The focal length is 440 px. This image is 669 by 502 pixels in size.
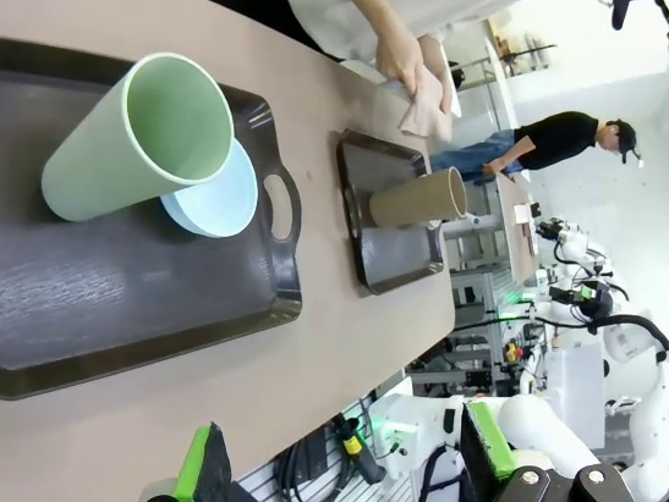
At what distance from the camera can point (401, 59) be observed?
656 millimetres

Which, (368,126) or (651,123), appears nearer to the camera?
(368,126)

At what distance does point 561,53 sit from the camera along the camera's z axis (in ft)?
11.608

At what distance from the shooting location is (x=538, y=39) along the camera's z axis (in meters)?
3.764

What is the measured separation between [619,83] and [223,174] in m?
3.947

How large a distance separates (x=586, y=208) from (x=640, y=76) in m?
1.559

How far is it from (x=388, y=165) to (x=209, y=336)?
0.588 m

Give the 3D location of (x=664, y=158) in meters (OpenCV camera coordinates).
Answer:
(3.289, -0.937, 3.496)

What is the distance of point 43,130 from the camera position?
31.4cm

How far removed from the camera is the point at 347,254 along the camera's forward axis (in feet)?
2.344

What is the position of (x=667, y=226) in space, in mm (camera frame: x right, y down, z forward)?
(3316, -261, 3552)

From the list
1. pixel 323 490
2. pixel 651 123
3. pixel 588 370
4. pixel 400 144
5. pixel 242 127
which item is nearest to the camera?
pixel 242 127

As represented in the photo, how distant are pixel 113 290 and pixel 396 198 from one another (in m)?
0.504

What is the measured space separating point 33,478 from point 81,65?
0.359 meters

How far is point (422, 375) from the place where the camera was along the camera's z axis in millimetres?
2549

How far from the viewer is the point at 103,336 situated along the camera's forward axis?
34.2 centimetres

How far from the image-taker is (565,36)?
3.580m

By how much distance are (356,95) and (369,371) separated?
0.516 m

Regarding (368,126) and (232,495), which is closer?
(232,495)

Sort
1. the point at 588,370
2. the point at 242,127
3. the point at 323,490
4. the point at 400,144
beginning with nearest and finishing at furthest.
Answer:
the point at 242,127 → the point at 323,490 → the point at 400,144 → the point at 588,370

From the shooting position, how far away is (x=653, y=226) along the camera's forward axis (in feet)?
11.977

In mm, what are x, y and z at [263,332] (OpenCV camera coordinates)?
(-85, 98, 524)
